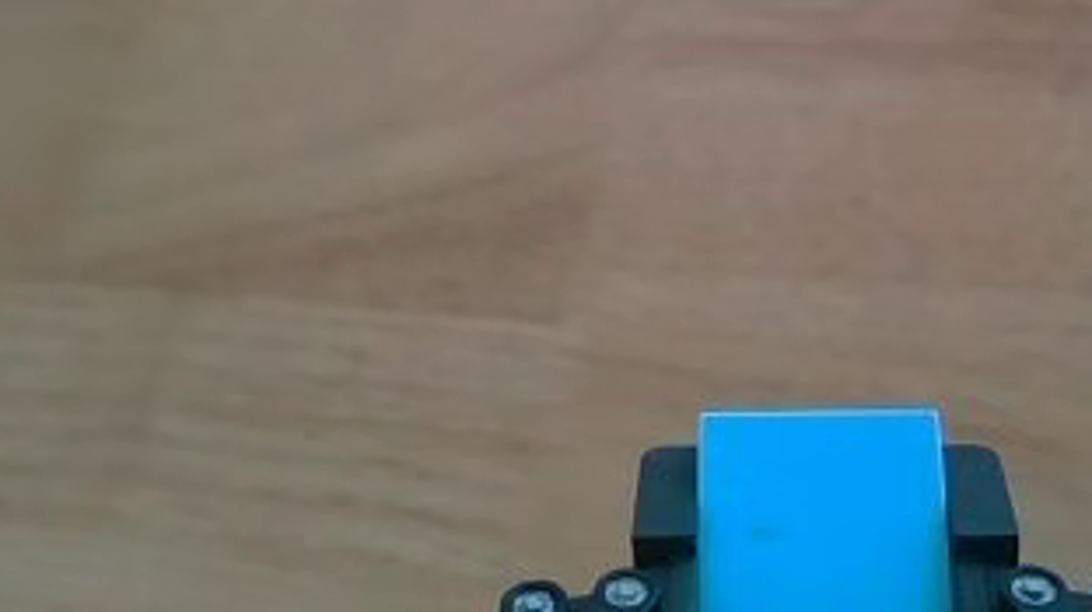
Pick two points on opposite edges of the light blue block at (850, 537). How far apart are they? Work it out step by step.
Actual size ≈ 2.8 cm
Endpoints: (697, 541), (946, 535)
Size in the image = √((946 - 697)² + (541 - 535)²) = 249 px
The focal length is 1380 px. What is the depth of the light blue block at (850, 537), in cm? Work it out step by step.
Depth = focal length · actual size / size in the image = 1380 · 2.8 / 249 = 15.5 cm
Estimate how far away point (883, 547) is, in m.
0.156
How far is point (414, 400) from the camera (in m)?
0.239
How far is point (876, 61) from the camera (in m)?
0.265
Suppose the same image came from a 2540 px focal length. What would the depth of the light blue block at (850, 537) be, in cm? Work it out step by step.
Depth = focal length · actual size / size in the image = 2540 · 2.8 / 249 = 28.6 cm
